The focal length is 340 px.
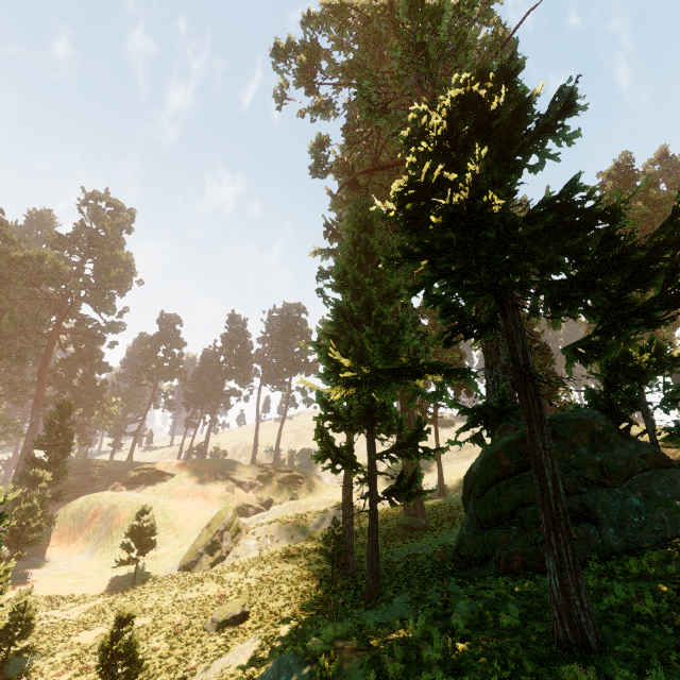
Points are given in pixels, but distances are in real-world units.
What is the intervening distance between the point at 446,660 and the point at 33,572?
139 feet

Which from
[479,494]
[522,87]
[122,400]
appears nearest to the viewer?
[522,87]

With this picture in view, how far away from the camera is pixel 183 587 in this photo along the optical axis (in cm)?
2367

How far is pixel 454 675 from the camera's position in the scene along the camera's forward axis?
632cm

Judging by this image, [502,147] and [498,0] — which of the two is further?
[498,0]

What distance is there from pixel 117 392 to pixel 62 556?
145ft

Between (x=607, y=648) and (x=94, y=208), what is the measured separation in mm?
79135

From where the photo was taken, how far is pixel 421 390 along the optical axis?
1027 centimetres

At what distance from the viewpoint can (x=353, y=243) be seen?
23.2m

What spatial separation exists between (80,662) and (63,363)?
5438cm

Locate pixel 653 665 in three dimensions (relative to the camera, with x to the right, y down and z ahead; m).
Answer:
(5.11, 5.30, 5.54)

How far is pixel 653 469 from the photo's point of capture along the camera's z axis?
42.9 ft

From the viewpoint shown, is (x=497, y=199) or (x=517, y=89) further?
(x=517, y=89)

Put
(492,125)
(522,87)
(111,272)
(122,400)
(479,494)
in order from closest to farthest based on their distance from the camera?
(492,125) → (522,87) → (479,494) → (111,272) → (122,400)

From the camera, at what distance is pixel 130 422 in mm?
76188

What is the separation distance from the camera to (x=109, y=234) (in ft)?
207

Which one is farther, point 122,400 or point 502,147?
point 122,400

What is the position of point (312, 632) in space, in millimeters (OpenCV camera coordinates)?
(-1103, 11912, 13836)

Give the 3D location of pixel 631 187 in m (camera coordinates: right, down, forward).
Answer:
(31.47, -16.45, 36.69)

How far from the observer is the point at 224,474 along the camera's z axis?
57031 millimetres

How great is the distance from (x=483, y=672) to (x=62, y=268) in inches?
2495

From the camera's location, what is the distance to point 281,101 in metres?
31.0

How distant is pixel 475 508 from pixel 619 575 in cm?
710
